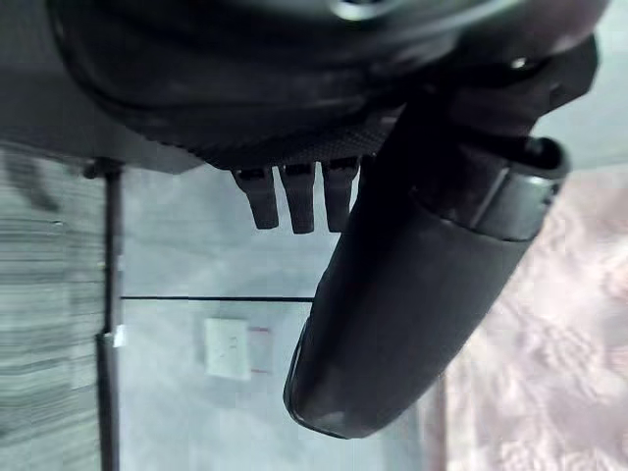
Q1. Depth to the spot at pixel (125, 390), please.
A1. Looks like 23.6 inches.

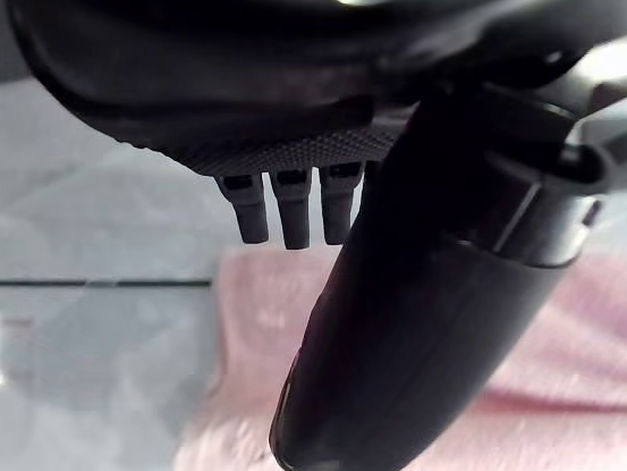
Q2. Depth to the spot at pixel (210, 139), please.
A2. Looks like 2.8 inches.

